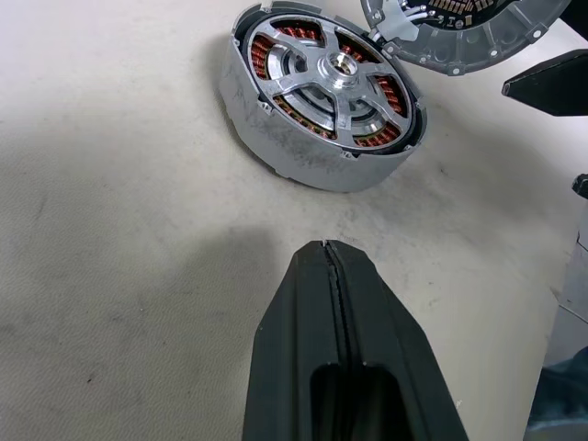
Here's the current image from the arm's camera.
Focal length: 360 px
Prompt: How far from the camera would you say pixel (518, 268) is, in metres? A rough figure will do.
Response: Approximately 0.18 metres.

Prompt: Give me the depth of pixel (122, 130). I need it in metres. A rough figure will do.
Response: Looks like 0.13 metres.

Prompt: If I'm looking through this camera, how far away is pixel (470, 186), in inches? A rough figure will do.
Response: About 8 inches from the camera.

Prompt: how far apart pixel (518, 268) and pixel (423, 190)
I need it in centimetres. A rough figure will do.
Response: Somewhere around 6 centimetres.

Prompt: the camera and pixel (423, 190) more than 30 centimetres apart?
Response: No.

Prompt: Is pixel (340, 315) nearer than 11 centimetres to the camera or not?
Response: Yes.

